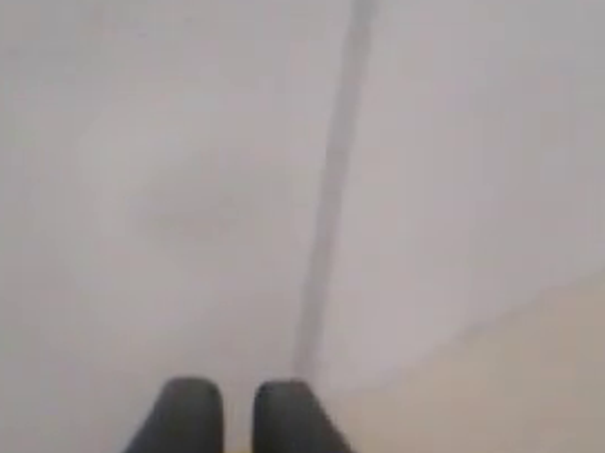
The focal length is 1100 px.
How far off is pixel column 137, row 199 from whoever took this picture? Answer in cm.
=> In this image, the depth of pixel column 137, row 199 is roughly 55.2 centimetres.
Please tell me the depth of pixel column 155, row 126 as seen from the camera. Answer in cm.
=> From where the picture was taken, pixel column 155, row 126 is about 54.1 centimetres away.
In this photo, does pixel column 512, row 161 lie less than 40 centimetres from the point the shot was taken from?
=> No.
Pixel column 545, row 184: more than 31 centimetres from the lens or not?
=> Yes.
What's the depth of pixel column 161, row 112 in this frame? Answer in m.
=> Pixel column 161, row 112 has a depth from the camera of 0.539 metres.
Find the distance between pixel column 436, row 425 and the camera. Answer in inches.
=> The camera sees pixel column 436, row 425 at a depth of 25.3 inches.
